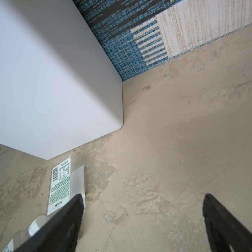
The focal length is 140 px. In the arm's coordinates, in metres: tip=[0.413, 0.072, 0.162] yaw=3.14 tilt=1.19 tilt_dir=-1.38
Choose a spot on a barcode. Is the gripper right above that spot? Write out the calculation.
Barcode: at (55, 174)
Spot straight below the gripper: (187, 225)
Error right in the image ≈ -0.253 m
Error up in the image ≈ 0.095 m
Image right, in the arm's axes = (cos(yaw), sin(yaw)) = (cos(3.14), sin(3.14)) = (-1.000, 0.002)
Image up, in the arm's axes = (-sin(yaw), cos(yaw)) = (-0.002, -1.000)
Move = error right × image right + error up × image up = -0.253 × (-1.000, 0.002) + 0.095 × (-0.002, -1.000) = (0.253, -0.096) m
New position = tip + move = (0.413, 0.072) + (0.253, -0.096) = (0.666, -0.024) m
Distance to move = √(0.253² + (-0.096)²) = 0.271 m
Lined up (within 0.02 m)? 0.271 ≥ 0.02, so no
